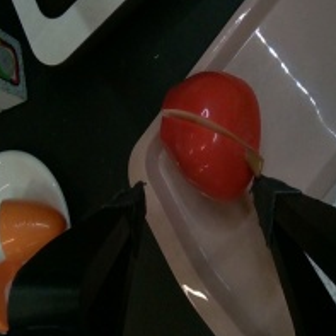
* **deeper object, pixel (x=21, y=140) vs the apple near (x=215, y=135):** pixel (x=21, y=140)
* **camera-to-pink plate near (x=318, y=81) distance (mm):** 160
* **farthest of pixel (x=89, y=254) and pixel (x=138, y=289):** pixel (x=138, y=289)
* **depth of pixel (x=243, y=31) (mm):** 169
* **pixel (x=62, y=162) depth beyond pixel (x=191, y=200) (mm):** 29
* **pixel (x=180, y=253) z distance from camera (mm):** 166
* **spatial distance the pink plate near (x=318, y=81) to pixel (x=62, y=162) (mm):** 184
